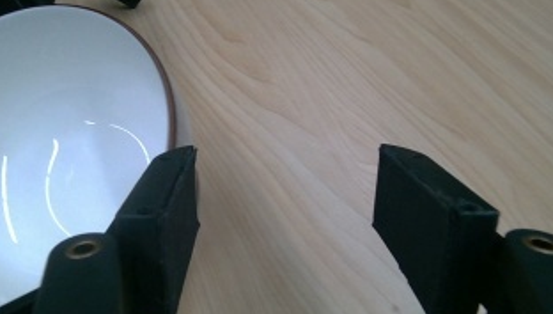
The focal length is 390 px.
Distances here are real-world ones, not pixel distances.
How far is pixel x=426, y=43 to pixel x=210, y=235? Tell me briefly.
I'd say 24.3 cm.
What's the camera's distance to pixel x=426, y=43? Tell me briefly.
I'd say 33.4 cm.
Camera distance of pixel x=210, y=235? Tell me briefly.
About 23.8 cm from the camera.
